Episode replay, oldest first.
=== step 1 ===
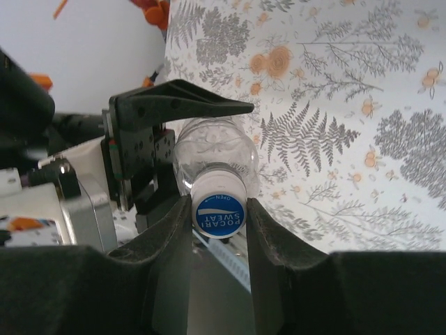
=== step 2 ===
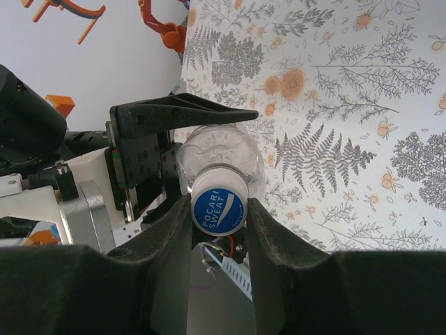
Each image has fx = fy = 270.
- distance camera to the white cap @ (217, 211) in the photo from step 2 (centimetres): 13.3
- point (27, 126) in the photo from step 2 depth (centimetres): 20.5
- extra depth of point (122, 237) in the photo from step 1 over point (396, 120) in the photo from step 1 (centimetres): 16.4
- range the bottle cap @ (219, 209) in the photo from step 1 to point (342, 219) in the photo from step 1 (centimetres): 27.5
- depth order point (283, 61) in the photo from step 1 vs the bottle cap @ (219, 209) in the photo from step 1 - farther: point (283, 61) in the photo from step 1
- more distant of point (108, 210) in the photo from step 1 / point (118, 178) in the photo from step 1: point (118, 178) in the photo from step 1
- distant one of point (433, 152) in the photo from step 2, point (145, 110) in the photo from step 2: point (433, 152) in the photo from step 2
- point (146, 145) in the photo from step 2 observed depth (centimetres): 22.0
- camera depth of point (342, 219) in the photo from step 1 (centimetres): 34.4
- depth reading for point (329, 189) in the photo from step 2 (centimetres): 36.7
